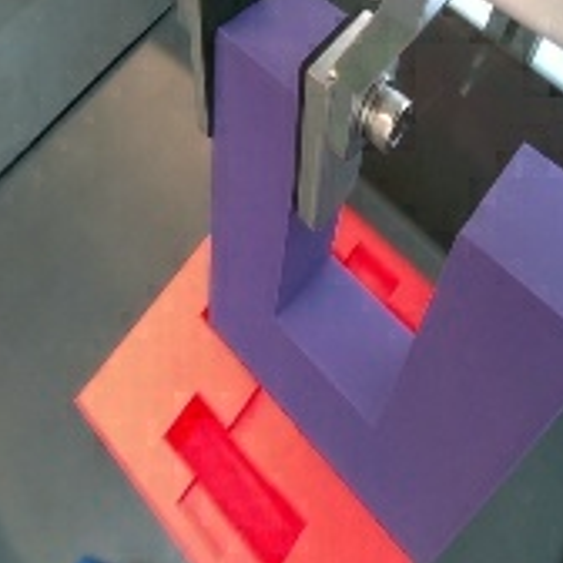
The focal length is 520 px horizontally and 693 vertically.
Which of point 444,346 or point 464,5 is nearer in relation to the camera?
point 444,346

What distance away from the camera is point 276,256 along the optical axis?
154 mm

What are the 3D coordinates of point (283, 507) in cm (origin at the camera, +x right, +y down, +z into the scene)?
(0.1, 12.1, 37.7)

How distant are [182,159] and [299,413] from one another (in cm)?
36.7

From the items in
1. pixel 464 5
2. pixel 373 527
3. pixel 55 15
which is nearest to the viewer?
pixel 373 527

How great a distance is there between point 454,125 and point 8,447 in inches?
16.26

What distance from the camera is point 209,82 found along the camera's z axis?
0.139 m

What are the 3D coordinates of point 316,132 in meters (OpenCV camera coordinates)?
(0.008, -0.025, 0.117)

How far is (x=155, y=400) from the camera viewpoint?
379mm

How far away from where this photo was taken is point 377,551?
1.151 feet

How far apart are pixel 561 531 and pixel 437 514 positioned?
1.046 ft

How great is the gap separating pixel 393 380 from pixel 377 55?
0.272 feet

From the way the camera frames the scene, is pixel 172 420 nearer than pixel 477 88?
Yes

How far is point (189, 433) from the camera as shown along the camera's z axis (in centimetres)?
41.1

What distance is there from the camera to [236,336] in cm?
19.2

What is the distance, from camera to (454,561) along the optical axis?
40.2 centimetres

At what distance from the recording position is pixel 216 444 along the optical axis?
411 mm

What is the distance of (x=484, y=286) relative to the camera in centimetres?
10.9

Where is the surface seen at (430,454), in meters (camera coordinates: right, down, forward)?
(0.041, 0.035, 0.147)

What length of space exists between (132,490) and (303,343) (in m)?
0.291

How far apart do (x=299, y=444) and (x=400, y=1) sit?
0.298 metres

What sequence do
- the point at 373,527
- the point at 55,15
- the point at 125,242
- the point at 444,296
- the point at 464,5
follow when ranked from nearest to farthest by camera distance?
the point at 444,296 < the point at 373,527 < the point at 464,5 < the point at 125,242 < the point at 55,15
